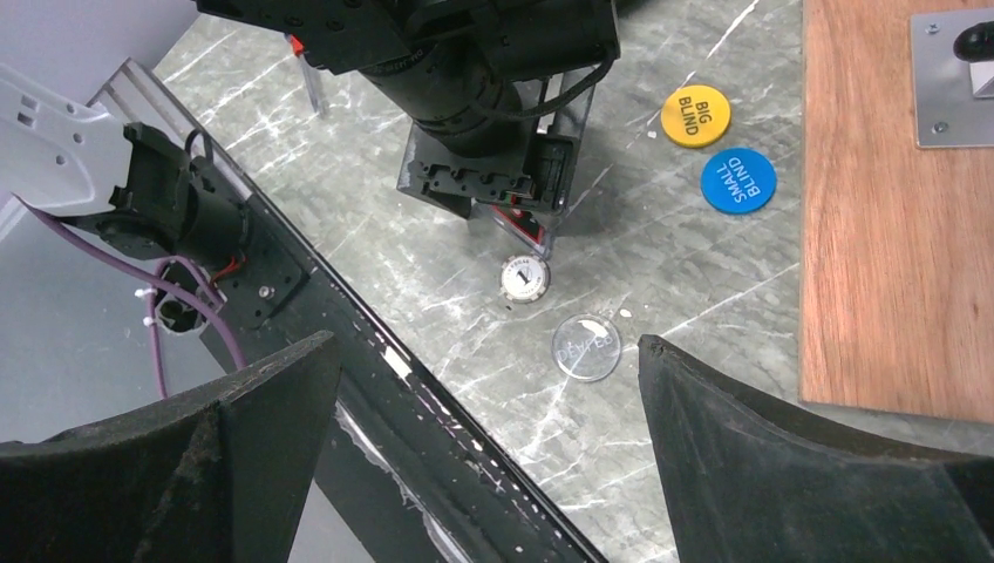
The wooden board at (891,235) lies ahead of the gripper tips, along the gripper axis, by six inches.
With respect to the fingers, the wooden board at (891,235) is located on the right.
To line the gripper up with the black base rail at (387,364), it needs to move four inches to the left.
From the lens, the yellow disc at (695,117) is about fifteen inches away.
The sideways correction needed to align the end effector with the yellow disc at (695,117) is six inches to the right.
